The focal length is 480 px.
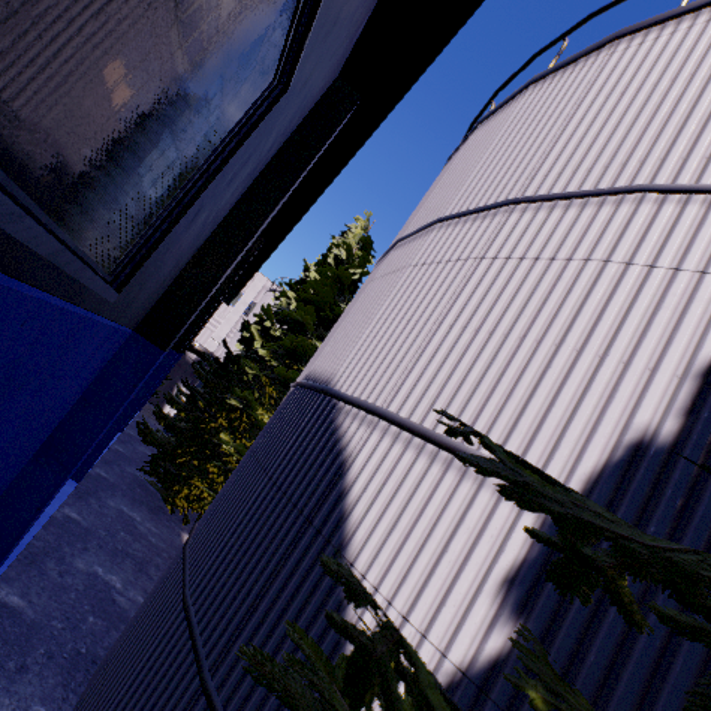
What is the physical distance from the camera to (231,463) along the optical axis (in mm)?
18720

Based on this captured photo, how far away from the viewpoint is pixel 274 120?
16.3ft

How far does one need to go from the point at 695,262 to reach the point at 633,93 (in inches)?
111

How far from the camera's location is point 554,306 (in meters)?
4.62

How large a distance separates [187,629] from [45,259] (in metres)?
4.99

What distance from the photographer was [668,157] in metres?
4.76

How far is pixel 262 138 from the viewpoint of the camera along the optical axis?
5.06 metres

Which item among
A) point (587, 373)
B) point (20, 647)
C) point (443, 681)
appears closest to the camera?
point (443, 681)

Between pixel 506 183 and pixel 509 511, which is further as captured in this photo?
pixel 506 183

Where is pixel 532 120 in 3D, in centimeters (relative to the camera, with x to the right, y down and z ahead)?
(257, -345, 696)

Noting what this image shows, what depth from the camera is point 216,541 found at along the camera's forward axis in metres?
6.46

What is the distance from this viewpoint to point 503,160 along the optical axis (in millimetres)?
6851

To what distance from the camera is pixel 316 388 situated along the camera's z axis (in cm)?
694

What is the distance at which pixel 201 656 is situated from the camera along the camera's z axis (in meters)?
5.03

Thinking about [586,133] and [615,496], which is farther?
[586,133]

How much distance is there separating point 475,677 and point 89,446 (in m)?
5.19

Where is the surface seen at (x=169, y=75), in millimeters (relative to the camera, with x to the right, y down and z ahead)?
(-929, -1399, 2263)

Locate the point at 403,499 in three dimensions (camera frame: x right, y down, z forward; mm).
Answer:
(424, 1296, 4483)

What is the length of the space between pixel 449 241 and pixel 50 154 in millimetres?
5444

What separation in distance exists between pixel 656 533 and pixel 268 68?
4.48 meters

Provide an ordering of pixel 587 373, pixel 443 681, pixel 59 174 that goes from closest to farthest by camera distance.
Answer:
pixel 59 174
pixel 443 681
pixel 587 373

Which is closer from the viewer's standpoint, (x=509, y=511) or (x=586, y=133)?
(x=509, y=511)

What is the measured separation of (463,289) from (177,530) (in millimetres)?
15440
